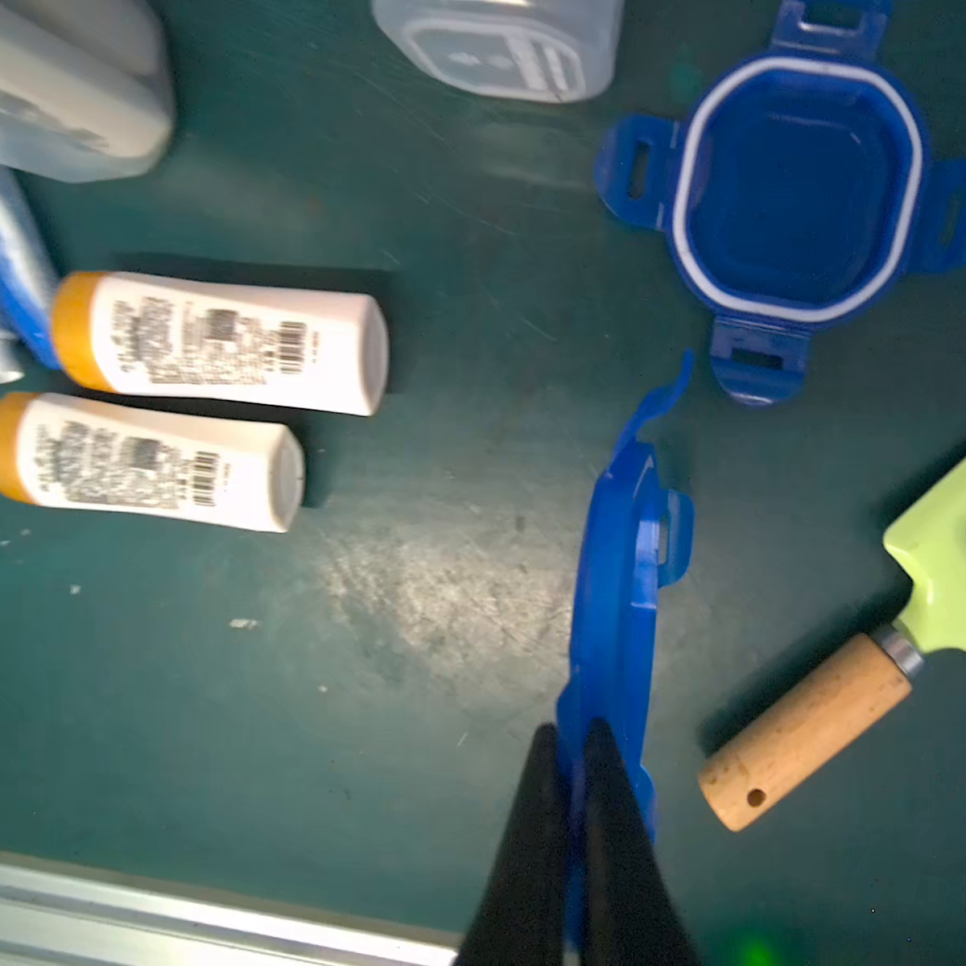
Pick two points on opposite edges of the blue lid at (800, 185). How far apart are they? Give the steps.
True size: about 8.5 cm
Endpoints: (722, 79), (880, 293)
Size in pixels = sqrt((880 - 722)^2 + (293 - 79)^2) = 266 px
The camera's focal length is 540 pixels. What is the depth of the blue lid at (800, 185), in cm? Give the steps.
Distance from the camera = focal length * true size / size in pixels = 540 * 8.5 / 266 = 17.3 cm
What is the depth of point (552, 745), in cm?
8.6
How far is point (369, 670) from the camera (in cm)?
22.7
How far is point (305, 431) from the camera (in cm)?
21.5
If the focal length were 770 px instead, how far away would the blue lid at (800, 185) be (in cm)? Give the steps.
Distance from the camera = focal length * true size / size in pixels = 770 * 8.5 / 266 = 24.6 cm
